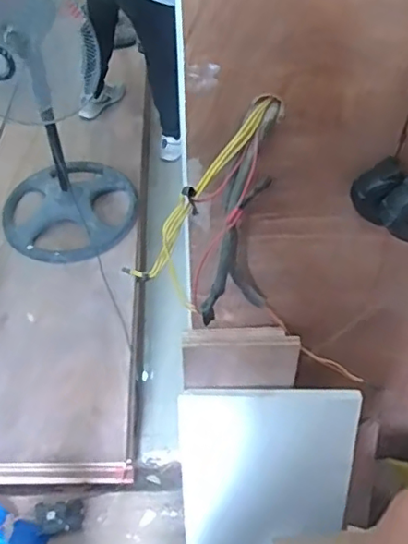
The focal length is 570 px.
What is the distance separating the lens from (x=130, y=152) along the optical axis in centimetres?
226.0

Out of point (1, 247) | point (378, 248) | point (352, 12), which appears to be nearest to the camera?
point (352, 12)

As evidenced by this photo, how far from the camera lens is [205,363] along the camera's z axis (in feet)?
3.520

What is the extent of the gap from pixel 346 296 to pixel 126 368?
0.846m

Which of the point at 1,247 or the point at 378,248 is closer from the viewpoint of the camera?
the point at 378,248

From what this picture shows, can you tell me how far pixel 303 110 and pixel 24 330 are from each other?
1276 mm

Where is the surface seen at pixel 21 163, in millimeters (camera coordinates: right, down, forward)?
(-712, -424, 2140)

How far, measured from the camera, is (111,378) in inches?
64.81

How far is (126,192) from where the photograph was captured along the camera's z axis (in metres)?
2.049

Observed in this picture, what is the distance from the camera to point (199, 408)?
112.8 centimetres

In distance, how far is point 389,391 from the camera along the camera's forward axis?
1299 mm

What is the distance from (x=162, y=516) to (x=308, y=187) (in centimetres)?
109.3

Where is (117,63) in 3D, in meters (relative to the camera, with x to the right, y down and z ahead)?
(-0.406, -0.983, 2.555)

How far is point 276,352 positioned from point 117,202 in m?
1.127

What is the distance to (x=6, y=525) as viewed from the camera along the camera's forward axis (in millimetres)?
1487

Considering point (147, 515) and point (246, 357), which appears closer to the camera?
point (246, 357)

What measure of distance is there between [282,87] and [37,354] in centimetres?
125.6

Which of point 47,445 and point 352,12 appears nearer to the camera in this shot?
point 352,12

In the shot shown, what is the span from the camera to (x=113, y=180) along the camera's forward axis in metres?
2.031

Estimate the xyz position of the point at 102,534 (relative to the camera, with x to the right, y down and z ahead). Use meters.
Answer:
(-0.263, 0.647, 1.538)

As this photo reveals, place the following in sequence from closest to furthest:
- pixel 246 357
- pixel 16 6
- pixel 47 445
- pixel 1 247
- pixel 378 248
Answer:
pixel 378 248
pixel 246 357
pixel 16 6
pixel 47 445
pixel 1 247

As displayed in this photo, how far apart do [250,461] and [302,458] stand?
9.9 cm

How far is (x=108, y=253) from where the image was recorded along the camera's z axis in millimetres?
1852
